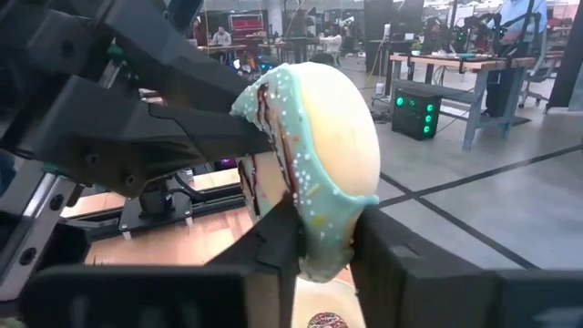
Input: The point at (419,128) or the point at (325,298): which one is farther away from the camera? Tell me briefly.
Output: The point at (419,128).
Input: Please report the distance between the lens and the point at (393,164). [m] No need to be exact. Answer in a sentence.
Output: It's roughly 2.9 metres from the lens.
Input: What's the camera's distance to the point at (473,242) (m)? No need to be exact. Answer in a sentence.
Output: The depth is 1.8 metres.
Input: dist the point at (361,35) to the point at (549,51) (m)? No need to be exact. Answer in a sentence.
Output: They're about 2.5 metres apart.
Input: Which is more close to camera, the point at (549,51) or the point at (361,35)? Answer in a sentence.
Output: The point at (549,51) is closer.
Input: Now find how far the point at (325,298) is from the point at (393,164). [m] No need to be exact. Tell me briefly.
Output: Close to 2.7 metres.
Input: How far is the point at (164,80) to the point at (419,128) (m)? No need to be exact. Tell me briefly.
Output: Around 3.7 metres, point to point.
